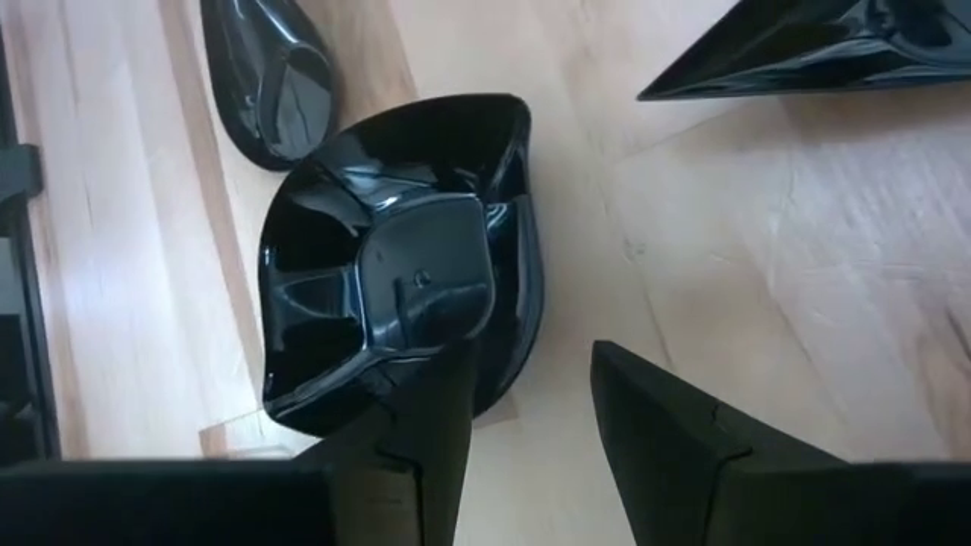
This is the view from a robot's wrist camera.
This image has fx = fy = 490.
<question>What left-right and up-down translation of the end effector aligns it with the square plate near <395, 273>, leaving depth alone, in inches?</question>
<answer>left: 1.3 / up: 0.5</answer>
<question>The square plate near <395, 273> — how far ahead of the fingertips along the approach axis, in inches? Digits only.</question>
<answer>0.8</answer>
